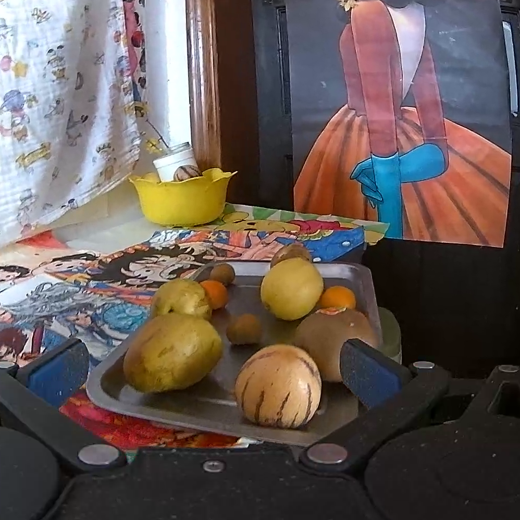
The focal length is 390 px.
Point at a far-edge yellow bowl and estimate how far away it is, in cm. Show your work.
Location: (181, 202)
Edges: (139, 202), (226, 195)
Apparent size = sqrt((226 - 139)**2 + (202 - 195)**2) = 87 px
Physical size ~ 17.0 cm
Depth = focal length * physical size / apparent size = 390 * 17.0 / 87 = 76.2 cm
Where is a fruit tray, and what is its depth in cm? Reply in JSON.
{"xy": [358, 277], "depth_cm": 42.1}
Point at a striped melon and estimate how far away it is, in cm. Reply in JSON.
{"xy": [277, 384], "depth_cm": 20.5}
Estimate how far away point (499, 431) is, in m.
0.05
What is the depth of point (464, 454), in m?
0.05
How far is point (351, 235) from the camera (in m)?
0.52
